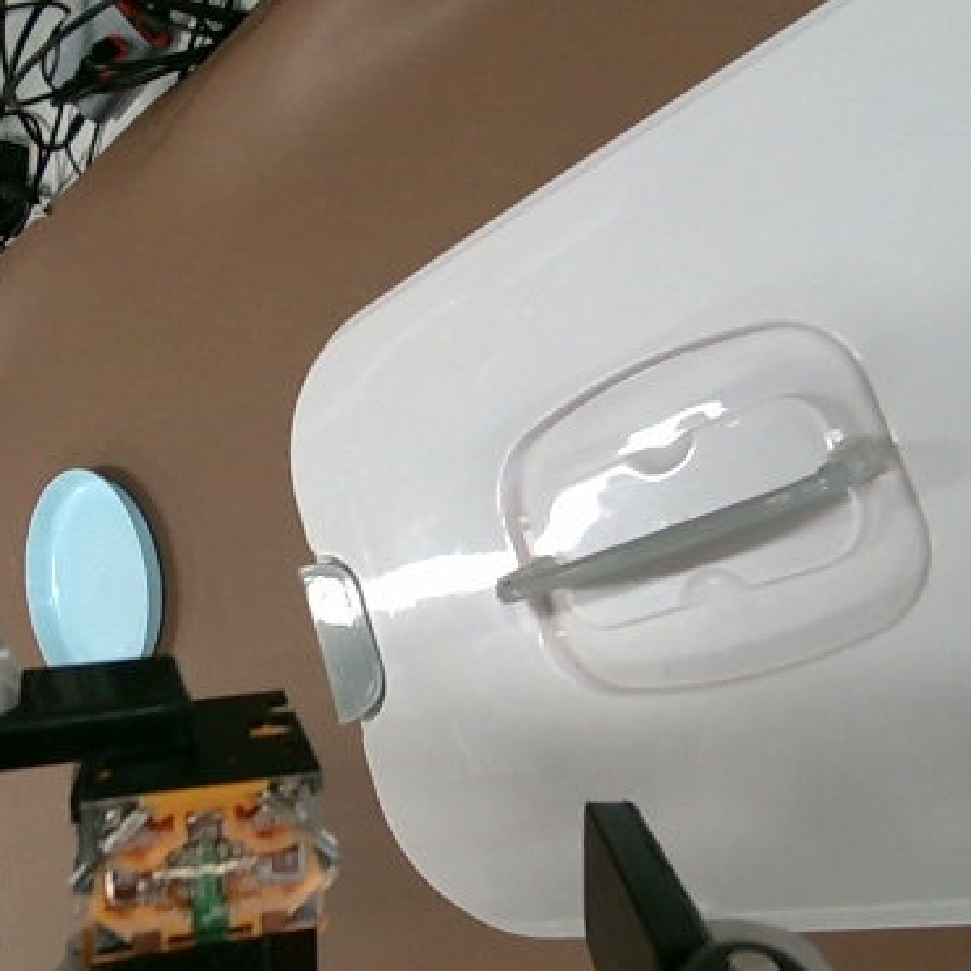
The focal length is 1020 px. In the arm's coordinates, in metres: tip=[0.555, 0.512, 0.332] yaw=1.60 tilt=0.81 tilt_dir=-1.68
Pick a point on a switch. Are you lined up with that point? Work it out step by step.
Switch: at (202, 870)
Where the gripper would land, going straight down: (760, 649)
Offset right in the picture ≈ -0.022 m
Offset up in the picture ≈ -0.014 m
Picture right, in the arm's axes = (cos(yaw), sin(yaw)) = (cos(1.60), sin(1.60)) = (-0.029, 1.000)
Picture up, in the arm's axes = (-sin(yaw), cos(yaw)) = (-1.000, -0.029)
Move = offset right * picture right + offset up * picture up = -0.022 * (-0.029, 1.000) + (-0.014) * (-1.000, -0.029) = (0.015, -0.022) m
Target = tip + move = (0.555, 0.512) + (0.015, -0.022) = (0.570, 0.490) m
Length of the move = sqrt(0.015^2 + (-0.022)^2) = 0.027 m
Lined up (within 0.02 m)? 0.027 >= 0.02, so no
